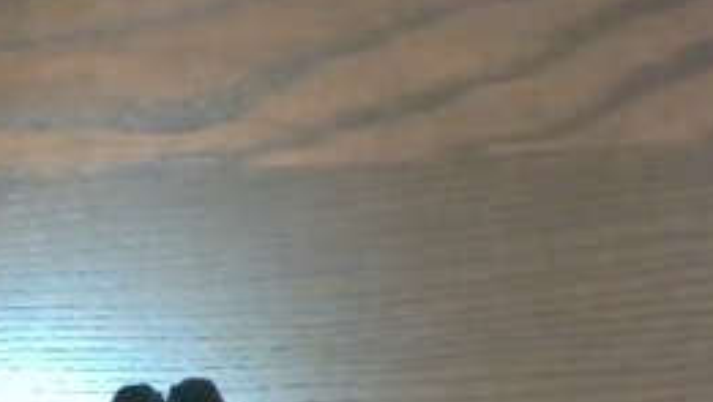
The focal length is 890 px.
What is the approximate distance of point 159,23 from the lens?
0.29 meters

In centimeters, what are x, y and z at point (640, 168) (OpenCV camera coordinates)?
(8.4, -1.1, 29.6)

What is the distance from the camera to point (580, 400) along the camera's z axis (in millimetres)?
305

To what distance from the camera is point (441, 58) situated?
29.2 centimetres

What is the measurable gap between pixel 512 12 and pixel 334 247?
3.66 inches

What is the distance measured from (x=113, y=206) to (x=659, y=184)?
173mm

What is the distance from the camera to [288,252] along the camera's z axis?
0.30 metres

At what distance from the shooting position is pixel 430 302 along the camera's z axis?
30.1 cm

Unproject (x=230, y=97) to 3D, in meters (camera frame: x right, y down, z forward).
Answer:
(-0.042, -0.035, 0.294)

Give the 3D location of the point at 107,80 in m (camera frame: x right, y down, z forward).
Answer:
(-0.085, -0.041, 0.293)

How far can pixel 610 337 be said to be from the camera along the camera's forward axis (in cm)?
30.2

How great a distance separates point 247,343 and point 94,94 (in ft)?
0.33

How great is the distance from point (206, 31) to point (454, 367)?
0.14m

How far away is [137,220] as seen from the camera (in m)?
0.30

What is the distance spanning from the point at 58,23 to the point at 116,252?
8.2cm

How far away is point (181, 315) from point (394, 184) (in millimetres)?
84

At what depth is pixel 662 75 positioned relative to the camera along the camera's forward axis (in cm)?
29.2

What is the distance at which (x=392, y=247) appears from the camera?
0.30m
